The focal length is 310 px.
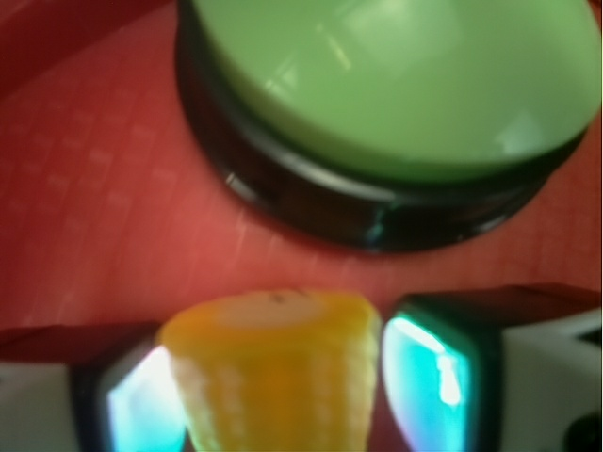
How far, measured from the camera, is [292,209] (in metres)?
0.06

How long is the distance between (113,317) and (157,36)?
2.67 inches

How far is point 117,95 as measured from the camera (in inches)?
2.83

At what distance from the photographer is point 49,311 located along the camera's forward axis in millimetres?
66

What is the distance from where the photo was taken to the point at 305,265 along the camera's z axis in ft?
0.22

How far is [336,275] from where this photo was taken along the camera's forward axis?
0.07m

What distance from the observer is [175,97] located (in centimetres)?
7.2

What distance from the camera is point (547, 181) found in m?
0.07

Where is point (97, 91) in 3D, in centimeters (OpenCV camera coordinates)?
(-4.6, -3.4, 7.2)

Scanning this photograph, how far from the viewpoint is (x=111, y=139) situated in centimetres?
7.0

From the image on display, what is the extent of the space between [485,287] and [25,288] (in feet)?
0.34

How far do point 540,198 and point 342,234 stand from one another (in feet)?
0.17

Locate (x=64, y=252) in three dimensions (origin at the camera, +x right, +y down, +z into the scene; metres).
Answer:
(-0.050, 0.005, 0.067)

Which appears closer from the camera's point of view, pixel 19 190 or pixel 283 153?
pixel 283 153

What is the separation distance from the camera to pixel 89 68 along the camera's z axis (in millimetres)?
73

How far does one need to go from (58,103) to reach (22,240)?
0.113 ft

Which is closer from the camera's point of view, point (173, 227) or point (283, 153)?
point (283, 153)

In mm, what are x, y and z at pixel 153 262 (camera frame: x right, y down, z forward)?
(-29, 7, 67)

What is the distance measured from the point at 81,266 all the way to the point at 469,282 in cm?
8.6

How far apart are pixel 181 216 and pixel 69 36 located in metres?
0.05
